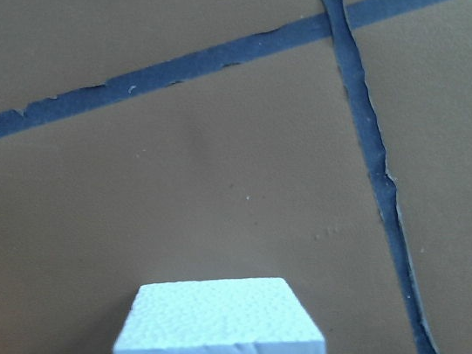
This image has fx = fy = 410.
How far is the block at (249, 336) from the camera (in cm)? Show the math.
Actual size ≈ 5.7 cm
Endpoints: (119, 336), (323, 336)
Size in pixels = 323 - 119 = 204 px
Depth = focal length · actual size / size in pixels = 410 · 5.7 / 204 = 11.5 cm
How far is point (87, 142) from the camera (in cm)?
16.6
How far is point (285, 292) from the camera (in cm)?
15.1
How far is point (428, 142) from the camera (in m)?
0.167
